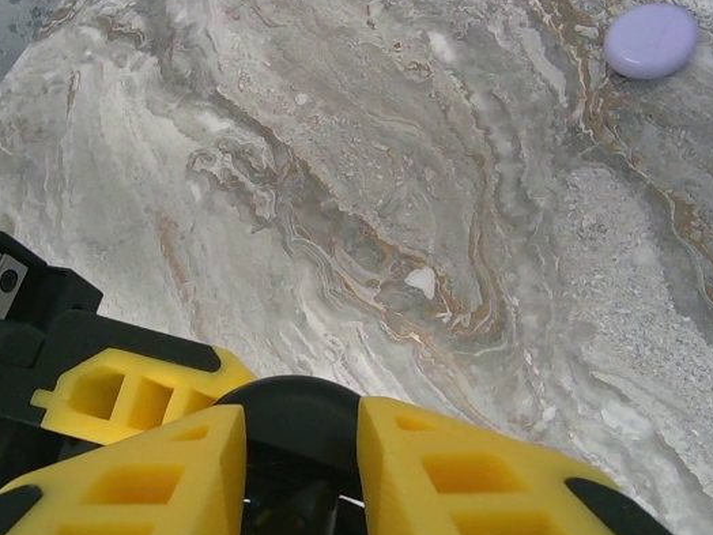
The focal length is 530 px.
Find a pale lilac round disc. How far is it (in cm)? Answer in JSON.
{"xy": [652, 38], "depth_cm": 32.2}
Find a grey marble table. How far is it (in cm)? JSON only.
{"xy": [335, 169], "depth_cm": 40.0}
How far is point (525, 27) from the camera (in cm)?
37.7
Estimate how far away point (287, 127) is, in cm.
42.9
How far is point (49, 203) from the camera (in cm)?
50.6
